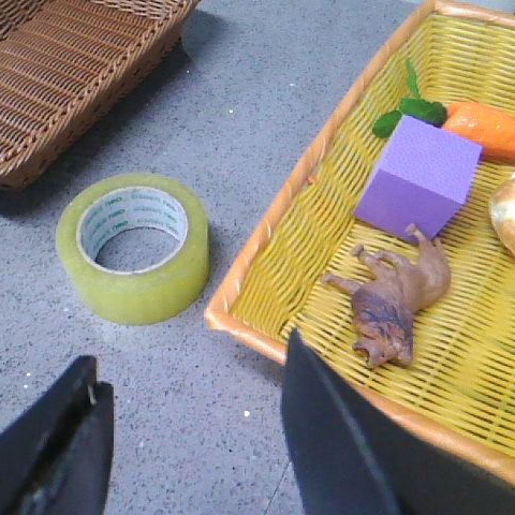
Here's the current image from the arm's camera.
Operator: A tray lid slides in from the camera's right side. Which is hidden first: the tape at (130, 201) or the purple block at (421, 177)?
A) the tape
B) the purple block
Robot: B) the purple block
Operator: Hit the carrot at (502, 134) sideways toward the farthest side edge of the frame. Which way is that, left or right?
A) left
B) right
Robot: A) left
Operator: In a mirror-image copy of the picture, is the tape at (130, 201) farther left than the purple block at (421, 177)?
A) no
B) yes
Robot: A) no
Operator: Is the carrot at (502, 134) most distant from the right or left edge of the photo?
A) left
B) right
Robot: A) left
